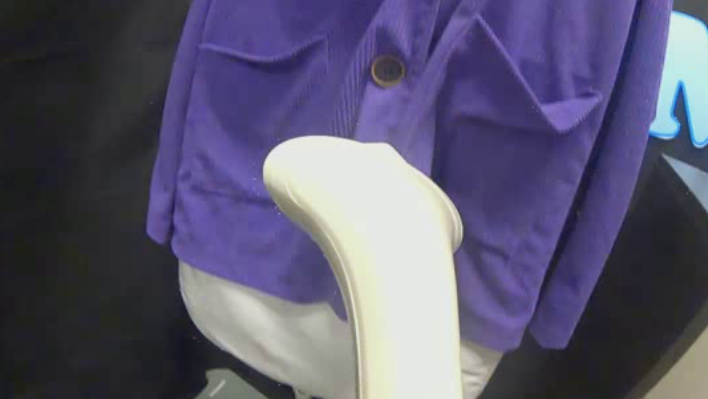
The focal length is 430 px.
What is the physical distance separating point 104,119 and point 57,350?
58.4 cm

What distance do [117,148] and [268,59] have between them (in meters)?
0.61

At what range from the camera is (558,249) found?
0.879ft

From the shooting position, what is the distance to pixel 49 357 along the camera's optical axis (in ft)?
2.46

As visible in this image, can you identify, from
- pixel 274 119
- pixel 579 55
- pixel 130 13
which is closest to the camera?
pixel 579 55

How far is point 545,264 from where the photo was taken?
253mm

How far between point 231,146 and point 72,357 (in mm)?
857

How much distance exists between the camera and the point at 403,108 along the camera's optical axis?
246 mm

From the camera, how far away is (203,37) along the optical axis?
12.01 inches

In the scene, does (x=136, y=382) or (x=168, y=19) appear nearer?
(x=168, y=19)

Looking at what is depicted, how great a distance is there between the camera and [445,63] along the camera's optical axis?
0.23 m

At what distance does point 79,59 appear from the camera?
638mm

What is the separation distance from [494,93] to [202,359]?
1095 mm

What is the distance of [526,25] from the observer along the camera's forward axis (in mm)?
220

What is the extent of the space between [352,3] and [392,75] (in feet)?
0.22

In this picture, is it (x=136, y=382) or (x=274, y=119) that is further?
(x=136, y=382)

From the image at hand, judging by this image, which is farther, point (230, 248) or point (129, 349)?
point (129, 349)

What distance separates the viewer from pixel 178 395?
1.02m

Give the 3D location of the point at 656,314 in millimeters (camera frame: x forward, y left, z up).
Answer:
(295, -258, -109)

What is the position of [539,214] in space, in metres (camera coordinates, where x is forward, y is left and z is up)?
(0.243, -0.110, -0.009)

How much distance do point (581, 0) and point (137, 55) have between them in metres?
0.77

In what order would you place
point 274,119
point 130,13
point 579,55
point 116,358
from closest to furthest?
point 579,55 < point 274,119 < point 130,13 < point 116,358

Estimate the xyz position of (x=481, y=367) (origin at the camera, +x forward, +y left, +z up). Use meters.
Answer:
(0.284, -0.091, -0.140)
